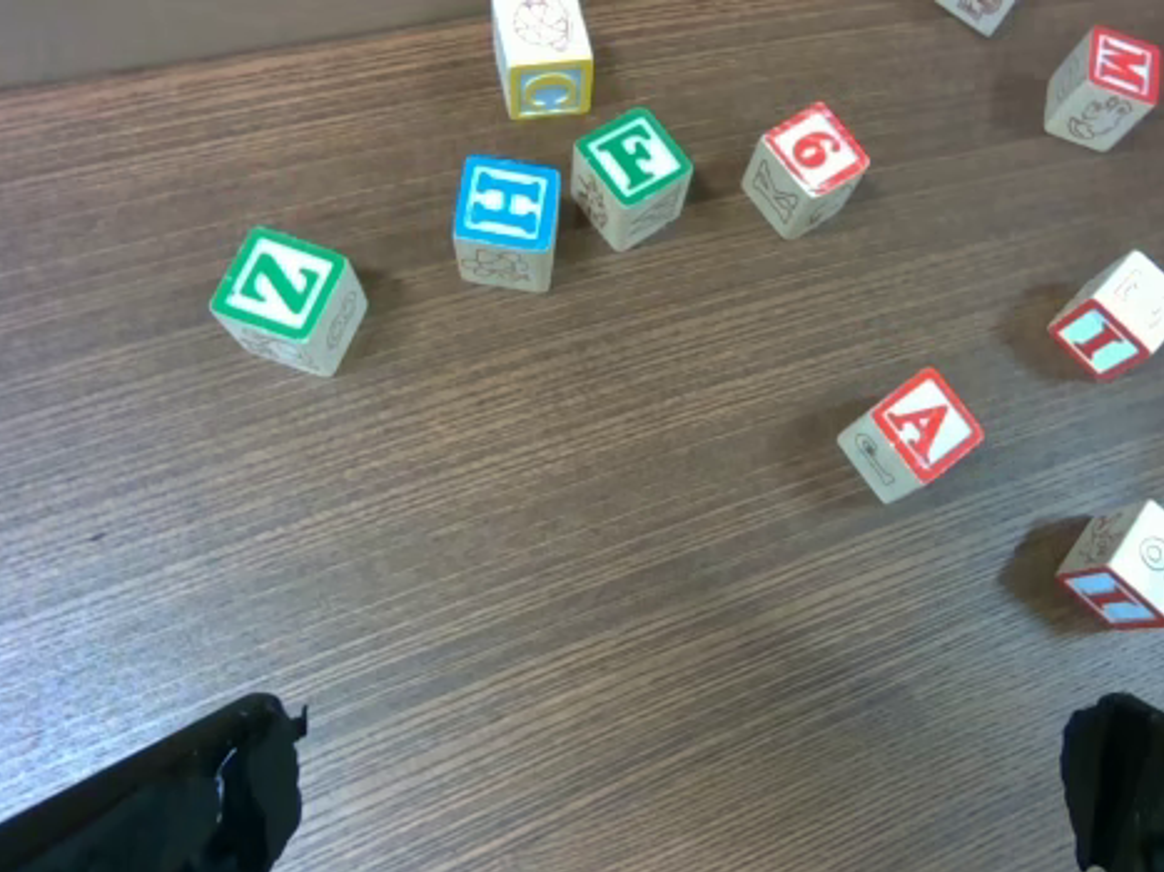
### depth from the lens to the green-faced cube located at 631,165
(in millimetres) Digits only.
267

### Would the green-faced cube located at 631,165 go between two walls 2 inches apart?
Yes

